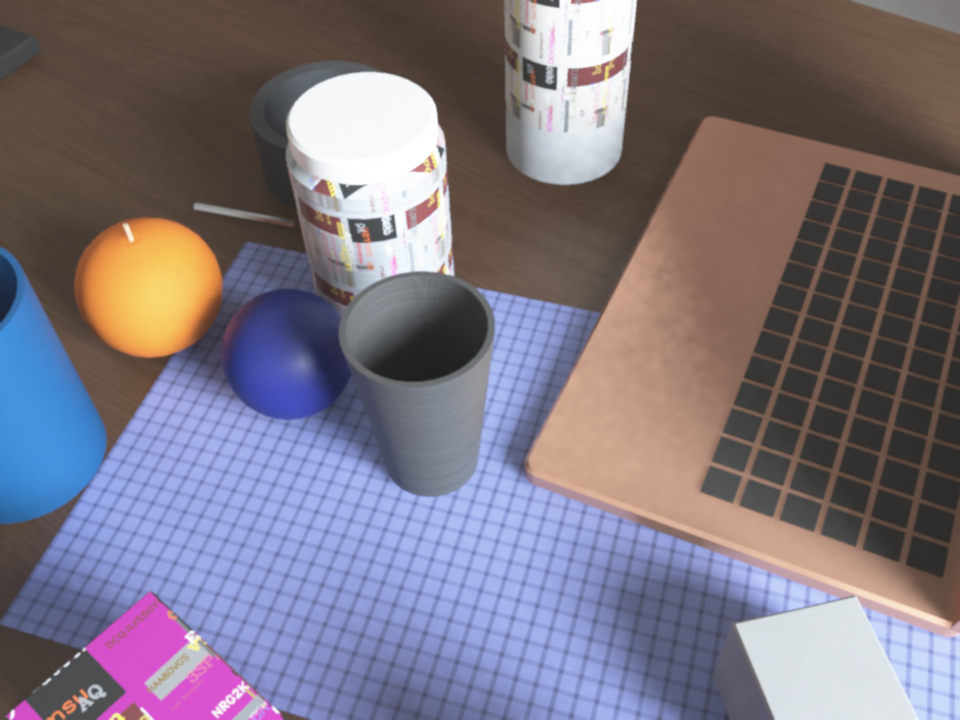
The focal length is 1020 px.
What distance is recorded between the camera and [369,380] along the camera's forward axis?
423 mm

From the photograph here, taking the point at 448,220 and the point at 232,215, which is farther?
the point at 232,215

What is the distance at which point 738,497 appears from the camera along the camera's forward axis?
18.93 inches

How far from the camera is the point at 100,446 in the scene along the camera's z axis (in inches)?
20.39

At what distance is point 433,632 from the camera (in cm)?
45.4

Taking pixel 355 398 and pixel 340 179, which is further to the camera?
pixel 355 398

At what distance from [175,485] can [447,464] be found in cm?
14.1

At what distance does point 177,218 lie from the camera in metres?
0.637

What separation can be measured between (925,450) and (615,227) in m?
0.222

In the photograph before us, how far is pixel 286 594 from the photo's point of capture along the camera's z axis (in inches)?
18.44

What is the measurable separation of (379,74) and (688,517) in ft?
0.887

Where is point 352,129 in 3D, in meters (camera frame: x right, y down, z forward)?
(-0.062, -0.112, 0.495)

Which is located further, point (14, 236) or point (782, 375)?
point (14, 236)

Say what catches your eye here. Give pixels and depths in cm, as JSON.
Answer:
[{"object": "jar", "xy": [368, 182], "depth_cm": 48.9}, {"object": "laptop", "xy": [783, 372], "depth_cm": 52.8}]

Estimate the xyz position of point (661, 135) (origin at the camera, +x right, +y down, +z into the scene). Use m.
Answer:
(0.121, -0.149, 0.676)

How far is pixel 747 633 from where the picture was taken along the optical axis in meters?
0.395

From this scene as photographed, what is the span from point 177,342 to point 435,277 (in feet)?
0.529

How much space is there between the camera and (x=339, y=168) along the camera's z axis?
19.00 inches
